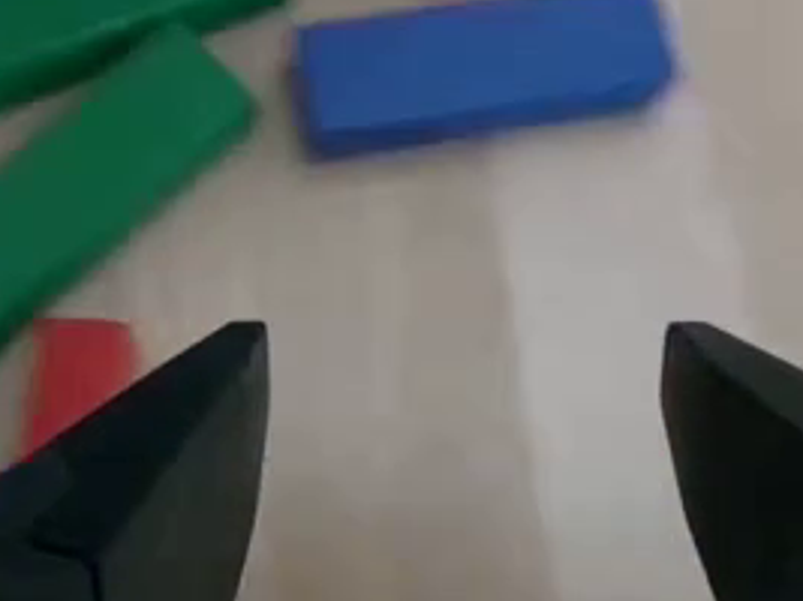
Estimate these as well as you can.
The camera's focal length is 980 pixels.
real length of the dark blue bar located at <482, 61>?
Answer:
7.5 centimetres
Estimate the dark blue bar located at <482, 61>'s real width, not how big it looks in the image.
Answer:
2.7 centimetres
Judging from the image, how far is the green bar located at <61, 193> from the dark blue bar located at <482, 61>?
Answer:
8.3 centimetres
